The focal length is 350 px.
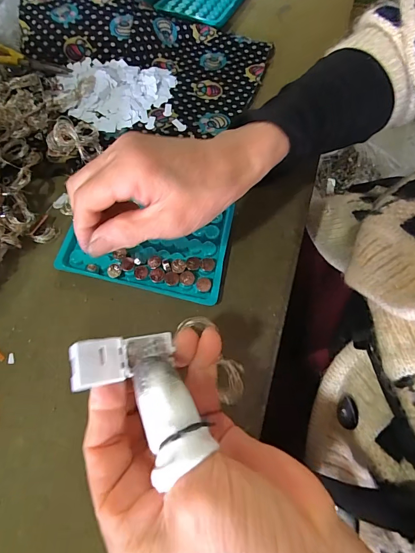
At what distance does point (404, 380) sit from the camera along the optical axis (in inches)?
8.57

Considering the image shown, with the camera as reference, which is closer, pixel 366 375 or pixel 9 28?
pixel 366 375

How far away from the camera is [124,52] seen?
1.129 ft

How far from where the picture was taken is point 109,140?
31.9cm

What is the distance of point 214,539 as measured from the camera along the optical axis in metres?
0.144

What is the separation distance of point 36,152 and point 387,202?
30.0cm

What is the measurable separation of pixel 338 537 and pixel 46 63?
45.2 cm

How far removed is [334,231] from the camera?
373 millimetres

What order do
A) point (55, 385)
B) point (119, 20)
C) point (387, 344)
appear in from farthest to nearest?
point (119, 20), point (55, 385), point (387, 344)

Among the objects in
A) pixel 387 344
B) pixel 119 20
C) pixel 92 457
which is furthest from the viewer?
pixel 119 20

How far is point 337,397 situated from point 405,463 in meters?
0.050

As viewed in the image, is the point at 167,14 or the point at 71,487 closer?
the point at 71,487

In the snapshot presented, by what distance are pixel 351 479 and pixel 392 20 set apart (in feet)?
1.138

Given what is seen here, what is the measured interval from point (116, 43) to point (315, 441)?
1.385 ft

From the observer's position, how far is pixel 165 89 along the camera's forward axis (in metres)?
0.347

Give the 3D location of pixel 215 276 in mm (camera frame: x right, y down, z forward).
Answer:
(4, -3, 276)

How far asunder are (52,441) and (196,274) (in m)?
0.144

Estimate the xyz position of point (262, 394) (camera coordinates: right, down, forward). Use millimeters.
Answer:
(34, 74, 257)

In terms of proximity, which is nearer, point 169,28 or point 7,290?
point 7,290

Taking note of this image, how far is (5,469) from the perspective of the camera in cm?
22.9

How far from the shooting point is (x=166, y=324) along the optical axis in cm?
27.0

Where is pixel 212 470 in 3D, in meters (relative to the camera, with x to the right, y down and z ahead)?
(0.000, 0.072, 0.153)

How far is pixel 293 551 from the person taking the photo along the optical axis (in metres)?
0.149
